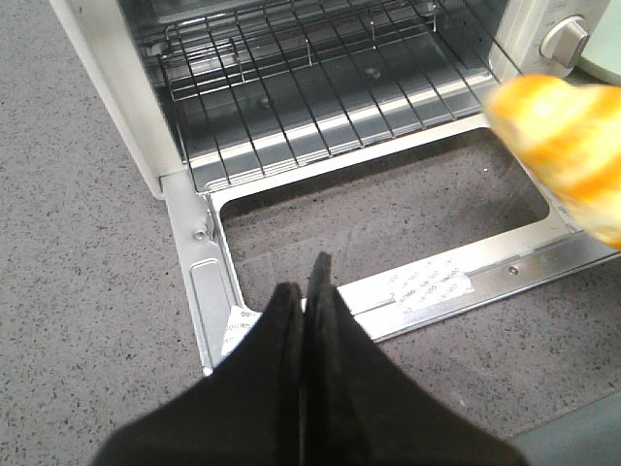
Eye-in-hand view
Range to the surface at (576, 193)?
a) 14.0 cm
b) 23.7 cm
b
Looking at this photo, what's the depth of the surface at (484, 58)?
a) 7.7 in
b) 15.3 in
b
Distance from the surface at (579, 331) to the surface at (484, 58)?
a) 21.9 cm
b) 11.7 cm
a
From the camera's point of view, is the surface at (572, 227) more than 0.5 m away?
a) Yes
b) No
b
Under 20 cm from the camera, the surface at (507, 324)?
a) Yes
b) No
b
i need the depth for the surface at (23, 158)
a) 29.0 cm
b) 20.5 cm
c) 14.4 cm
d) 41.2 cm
d
